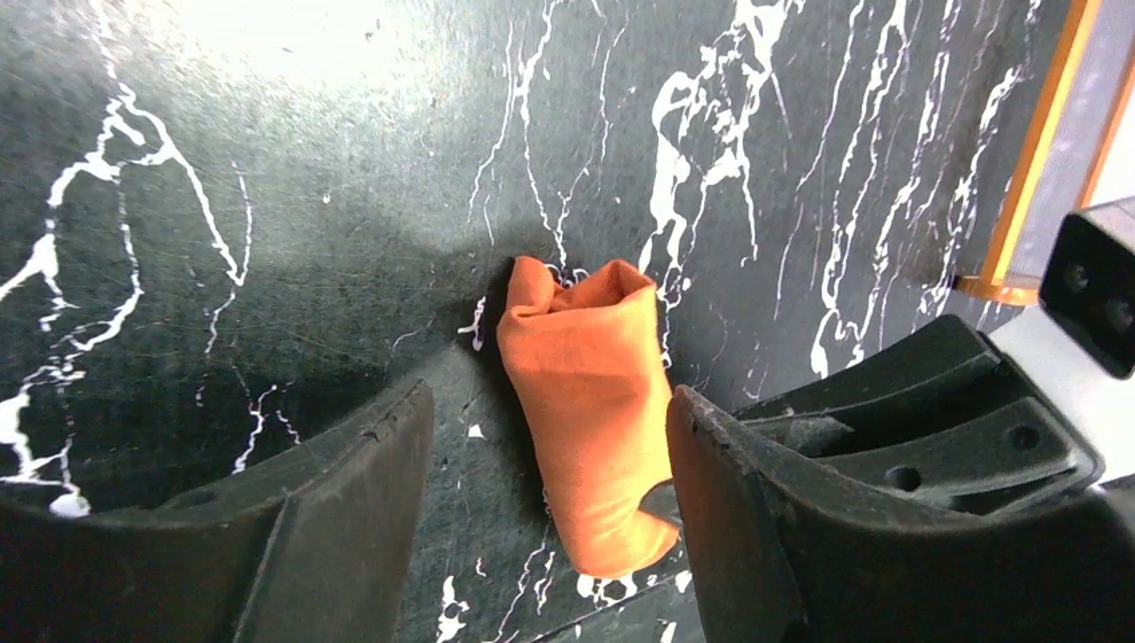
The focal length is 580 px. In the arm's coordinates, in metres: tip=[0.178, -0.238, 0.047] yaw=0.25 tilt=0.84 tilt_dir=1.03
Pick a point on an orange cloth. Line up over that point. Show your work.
Orange cloth: pixel (577, 334)
Going straight down, the gripper lands at: (515, 377)
Error right in the image ≈ 0.012 m
Error up in the image ≈ 0.014 m
Image right, in the arm's axes = (cos(yaw), sin(yaw)) = (cos(0.25), sin(0.25)) = (0.969, 0.247)
Image up, in the arm's axes = (-sin(yaw), cos(yaw)) = (-0.247, 0.969)
Move = error right × image right + error up × image up = 0.012 × (0.969, 0.247) + 0.014 × (-0.247, 0.969) = (0.008, 0.017) m
Target = tip + move = (0.178, -0.238) + (0.008, 0.017) = (0.186, -0.221) m
Length of the move = √(0.008² + 0.017²) = 0.019 m
Lined up before moving (within 0.02 m)? 0.019 < 0.02, so yes
